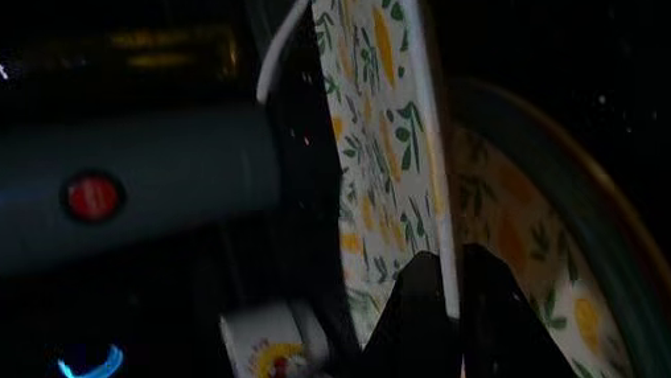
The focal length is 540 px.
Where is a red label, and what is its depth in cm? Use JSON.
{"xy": [93, 194], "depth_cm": 42.6}
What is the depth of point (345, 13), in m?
0.17
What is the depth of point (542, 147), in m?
0.13
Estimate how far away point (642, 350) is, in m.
0.11
